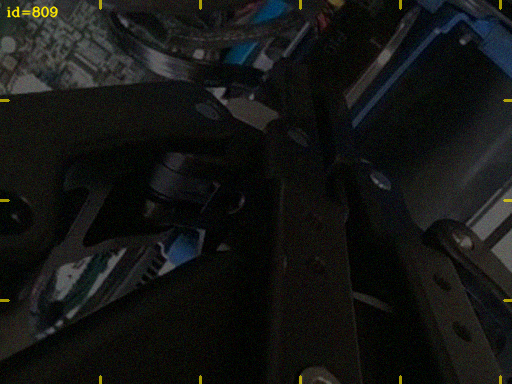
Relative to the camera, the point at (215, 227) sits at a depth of 11.1 cm.
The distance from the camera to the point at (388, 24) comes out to 15.4 cm.
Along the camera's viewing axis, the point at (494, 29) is 14.7 cm out.
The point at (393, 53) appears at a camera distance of 16.1 cm.
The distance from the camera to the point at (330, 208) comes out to 10.1 cm.
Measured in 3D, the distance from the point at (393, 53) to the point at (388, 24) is 1.0 cm.
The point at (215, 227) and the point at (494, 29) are 9.1 cm apart.
